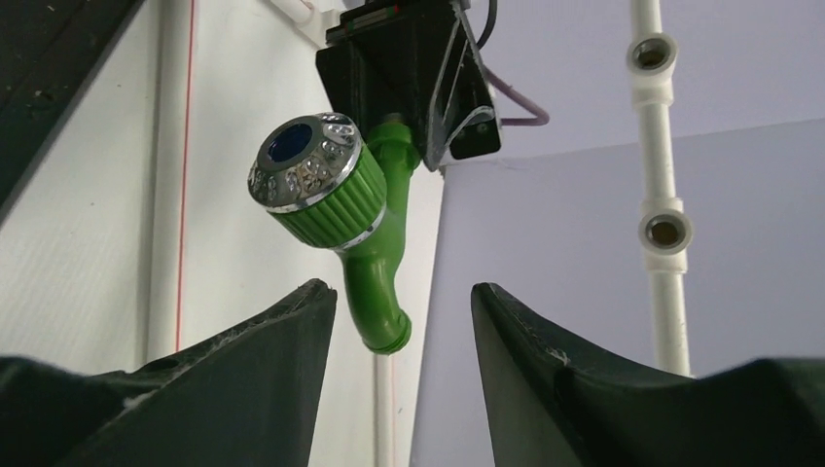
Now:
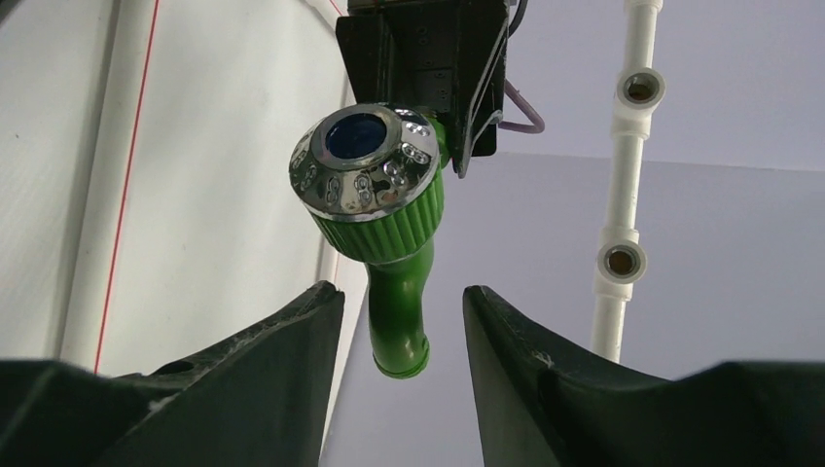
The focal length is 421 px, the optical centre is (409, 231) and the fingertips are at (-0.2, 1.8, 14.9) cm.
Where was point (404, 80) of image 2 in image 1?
[389, 95]
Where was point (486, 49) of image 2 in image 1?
[440, 52]
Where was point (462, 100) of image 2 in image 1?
[423, 101]
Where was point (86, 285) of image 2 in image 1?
[159, 321]
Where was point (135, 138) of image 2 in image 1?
[185, 194]
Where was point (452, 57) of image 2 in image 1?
[413, 66]
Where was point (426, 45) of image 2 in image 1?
[401, 60]
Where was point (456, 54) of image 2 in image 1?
[415, 63]
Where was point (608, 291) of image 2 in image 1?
[659, 266]
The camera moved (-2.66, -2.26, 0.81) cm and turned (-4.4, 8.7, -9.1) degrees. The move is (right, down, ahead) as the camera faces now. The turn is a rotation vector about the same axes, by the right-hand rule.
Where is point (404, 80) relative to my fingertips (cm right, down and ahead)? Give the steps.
Same point in image 1: (389, 95)
Lens distortion: small
With the camera's turn undone = (389, 95) rotated by (4.4, -8.7, 9.1) degrees = (348, 49)
Parallax in x = 348 − 404 = -56 px
Pixels from centre = 348 − 409 = -61 px
Depth = (focal length × move right − pixels from centre × move ahead) ÷ parallax = (421 × (-2.66) − (-61) × 0.81) ÷ (-56) = (-1119.86 − (-49.41)) ÷ (-56) = -1070.45 ÷ (-56) = 19.1 cm
Right of the camera = (x − centre x) × depth ÷ focal length = (404 − 409) × 19.1 ÷ 421 = -0.2 cm
Down from the camera = (y − centre y) × depth ÷ focal length = (80 − 231) × 19.1 ÷ 421 = -6.9 cm
Offset = (right, down, depth) − fingertips = (-0.2, -6.9, 19.1) − (-0.2, 1.8, 14.9) = (0.0, -8.7, 4.2) cm
If I closed now, would that point be between the fingertips? no
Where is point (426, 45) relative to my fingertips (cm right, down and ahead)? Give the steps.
Same point in image 1: (401, 60)
Lens distortion: small
With the camera's turn undone = (401, 60) rotated by (4.4, -8.7, 9.1) degrees = (366, 15)
Parallax in x = 366 − 426 = -60 px
Pixels from centre = 366 − 409 = -43 px
Depth = (focal length × move right − pixels from centre × move ahead) ÷ parallax = (421 × (-2.66) − (-43) × 0.81) ÷ (-60) = (-1119.86 − (-34.83)) ÷ (-60) = -1085.03 ÷ (-60) = 18.1 cm
Right of the camera = (x − centre x) × depth ÷ focal length = (426 − 409) × 18.1 ÷ 421 = 0.7 cm
Down from the camera = (y − centre y) × depth ÷ focal length = (45 − 231) × 18.1 ÷ 421 = -8.0 cm
Offset = (right, down, depth) − fingertips = (0.7, -8.0, 18.1) − (-0.2, 1.8, 14.9) = (0.9, -9.8, 3.2) cm
If I closed now, would that point be between the fingertips? no
